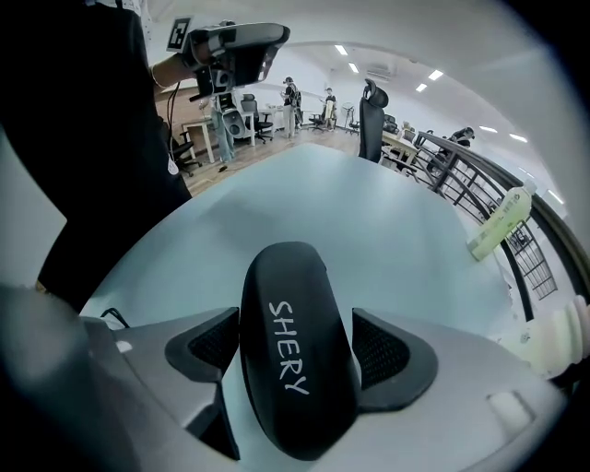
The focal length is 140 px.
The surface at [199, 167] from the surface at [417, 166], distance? 4.13 metres.
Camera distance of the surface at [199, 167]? 2.02 metres.
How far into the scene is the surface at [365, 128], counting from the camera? 0.72 metres.
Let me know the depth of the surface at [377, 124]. 0.81 metres.
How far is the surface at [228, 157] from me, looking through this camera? 2.05 metres.
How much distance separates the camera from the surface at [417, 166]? 2.05 metres.
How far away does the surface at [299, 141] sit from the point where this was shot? 3.18 metres.
